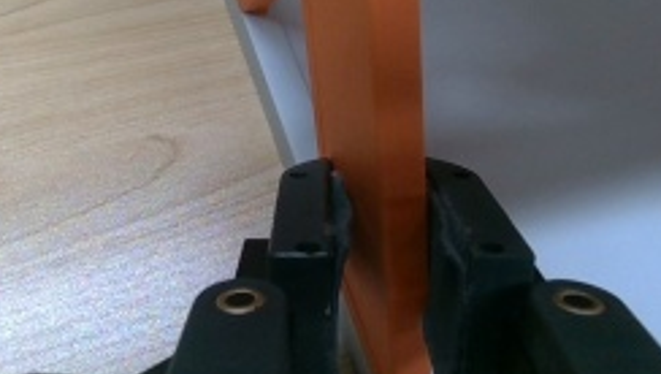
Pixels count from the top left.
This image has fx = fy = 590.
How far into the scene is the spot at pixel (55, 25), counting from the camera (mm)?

157

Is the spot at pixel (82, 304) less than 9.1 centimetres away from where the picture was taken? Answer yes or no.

no

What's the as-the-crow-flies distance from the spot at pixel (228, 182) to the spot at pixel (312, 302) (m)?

0.070

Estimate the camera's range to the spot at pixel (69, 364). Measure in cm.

11.4

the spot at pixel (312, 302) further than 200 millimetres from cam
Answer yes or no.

no

